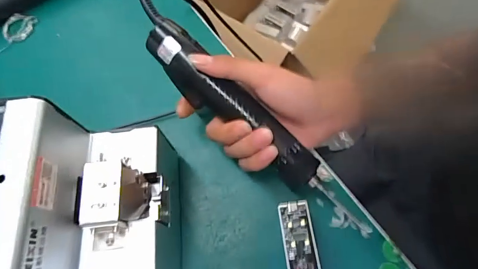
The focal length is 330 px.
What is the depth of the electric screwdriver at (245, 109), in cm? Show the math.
Opposite edges: (150, 31), (365, 236)
Actual size across the line of sight ≈ 27.2 cm
Size in pixels = √((365 - 150)² + (236 - 31)²) = 297 px
Depth = focal length × actual size / size in pixels = 330 × 27.2 / 297 = 30.2 cm
